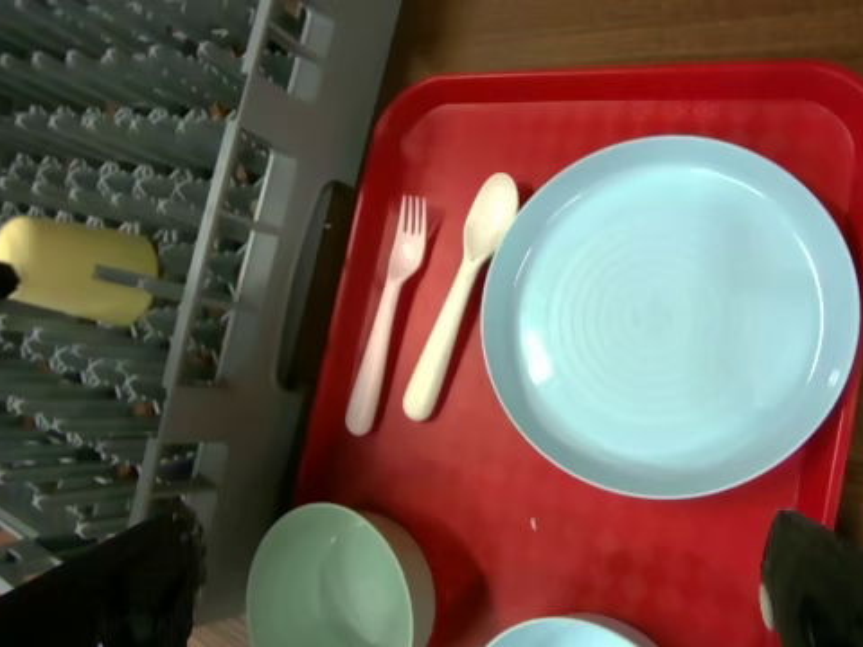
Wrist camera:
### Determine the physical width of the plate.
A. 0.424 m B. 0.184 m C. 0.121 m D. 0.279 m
B.

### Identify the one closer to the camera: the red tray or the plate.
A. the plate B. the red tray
A.

